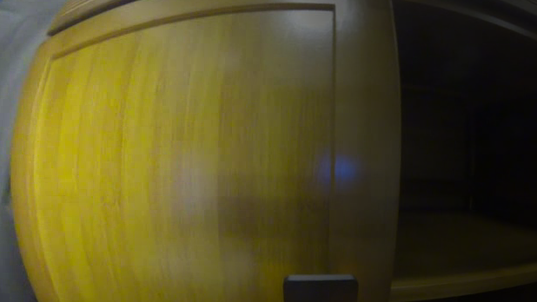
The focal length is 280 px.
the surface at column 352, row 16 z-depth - 5.6 in
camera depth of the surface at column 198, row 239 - 5.6 in
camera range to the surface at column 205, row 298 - 5.4 in
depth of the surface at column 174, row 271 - 5.5 in
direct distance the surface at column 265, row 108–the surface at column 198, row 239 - 3.4 in
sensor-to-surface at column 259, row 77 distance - 5.8 in
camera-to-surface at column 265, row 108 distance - 5.8 in
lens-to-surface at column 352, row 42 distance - 5.5 in
